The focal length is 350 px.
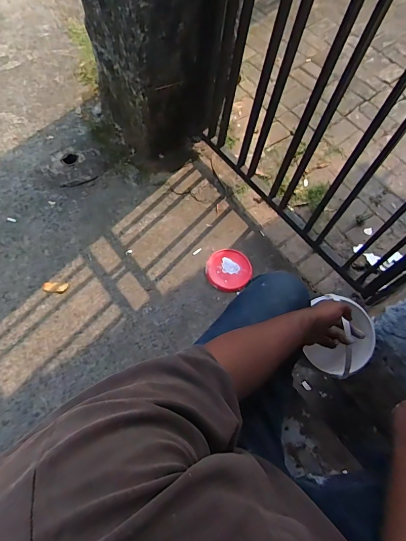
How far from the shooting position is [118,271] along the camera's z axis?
4.519ft

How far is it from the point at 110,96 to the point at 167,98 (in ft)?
1.15

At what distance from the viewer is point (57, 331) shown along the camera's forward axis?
1.27 meters

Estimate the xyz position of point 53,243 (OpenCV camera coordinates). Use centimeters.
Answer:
(-60.8, -10.8, 143.0)

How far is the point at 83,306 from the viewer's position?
132.0 cm

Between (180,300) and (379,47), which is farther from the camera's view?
(379,47)

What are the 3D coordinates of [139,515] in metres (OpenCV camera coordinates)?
(-0.028, 0.109, 0.156)

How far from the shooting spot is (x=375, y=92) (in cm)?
196.7

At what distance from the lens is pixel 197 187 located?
1.58 m

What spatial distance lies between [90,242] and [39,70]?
1105 mm

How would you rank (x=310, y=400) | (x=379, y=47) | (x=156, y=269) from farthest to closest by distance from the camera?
(x=379, y=47)
(x=156, y=269)
(x=310, y=400)

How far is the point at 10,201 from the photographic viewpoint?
148.1 cm

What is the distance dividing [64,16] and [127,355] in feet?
6.81

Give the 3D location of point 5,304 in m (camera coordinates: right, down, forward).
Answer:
(-0.733, 0.127, 1.308)

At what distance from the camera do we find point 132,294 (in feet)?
4.43

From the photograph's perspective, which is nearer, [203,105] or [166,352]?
[166,352]

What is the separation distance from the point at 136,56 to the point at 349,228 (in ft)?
3.53

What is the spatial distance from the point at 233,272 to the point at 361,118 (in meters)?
1.13

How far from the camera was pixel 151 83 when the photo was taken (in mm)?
1301

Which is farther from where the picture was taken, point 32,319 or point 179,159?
point 179,159

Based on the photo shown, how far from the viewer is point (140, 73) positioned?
1.25 m

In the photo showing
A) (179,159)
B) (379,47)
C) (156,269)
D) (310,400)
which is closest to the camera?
(310,400)

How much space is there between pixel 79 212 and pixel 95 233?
0.13 metres
